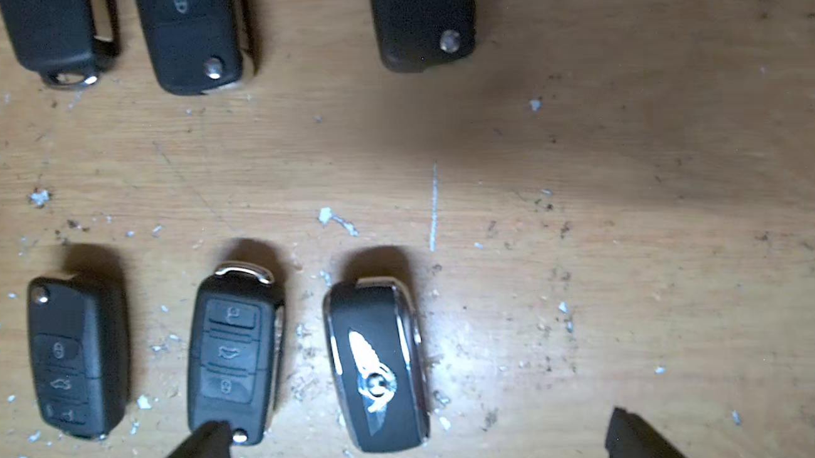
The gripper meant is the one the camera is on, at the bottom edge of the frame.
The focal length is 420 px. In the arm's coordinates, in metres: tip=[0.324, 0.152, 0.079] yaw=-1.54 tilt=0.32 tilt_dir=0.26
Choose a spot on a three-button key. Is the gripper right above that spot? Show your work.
Three-button key: pixel (231, 349)
Spot straight below the gripper: (425, 309)
Offset right in the image ≈ -0.071 m
Offset up in the image ≈ -0.011 m
Image right, in the arm's axes = (cos(yaw), sin(yaw)) = (cos(-1.54), sin(-1.54)) = (0.031, -1.000)
Image up, in the arm's axes = (-sin(yaw), cos(yaw)) = (1.000, 0.031)
Move = offset right · image right + offset up · image up = -0.071 · (0.031, -1.000) + (-0.011) · (1.000, 0.031) = (-0.013, 0.071) m
Target = tip + move = (0.324, 0.152) + (-0.013, 0.071) = (0.311, 0.223) m
Distance to move = √((-0.013)² + 0.071²) = 0.072 m
Lined up (within 0.02 m)? 0.072 ≥ 0.02, so no
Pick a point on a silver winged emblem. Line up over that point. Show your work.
Silver winged emblem: pixel (378, 368)
Spot straight below the gripper: (425, 309)
Offset right in the image ≈ -0.016 m
Offset up in the image ≈ -0.015 m
Image right, in the arm's axes = (cos(yaw), sin(yaw)) = (cos(-1.54), sin(-1.54)) = (0.031, -1.000)
Image up, in the arm's axes = (-sin(yaw), cos(yaw)) = (1.000, 0.031)
Move = offset right · image right + offset up · image up = -0.016 · (0.031, -1.000) + (-0.015) · (1.000, 0.031) = (-0.015, 0.016) m
Target = tip + move = (0.324, 0.152) + (-0.015, 0.016) = (0.309, 0.168) m
Distance to move = √((-0.015)² + 0.016²) = 0.022 m
Lined up before the move (within 0.02 m)? 0.022 ≥ 0.02, so no
